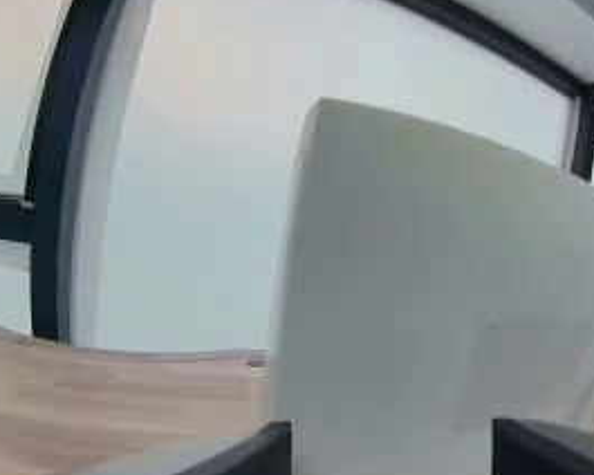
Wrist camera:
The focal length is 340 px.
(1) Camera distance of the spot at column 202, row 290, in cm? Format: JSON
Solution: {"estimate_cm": 96.0}
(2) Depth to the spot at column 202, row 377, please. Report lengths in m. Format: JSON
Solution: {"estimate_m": 0.527}
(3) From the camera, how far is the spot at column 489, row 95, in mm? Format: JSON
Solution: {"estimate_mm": 1021}
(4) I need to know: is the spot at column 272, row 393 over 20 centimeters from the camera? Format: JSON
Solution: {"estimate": false}
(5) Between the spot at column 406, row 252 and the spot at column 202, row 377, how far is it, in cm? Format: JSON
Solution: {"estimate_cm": 51.5}
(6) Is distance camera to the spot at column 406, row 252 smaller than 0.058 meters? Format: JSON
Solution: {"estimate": false}
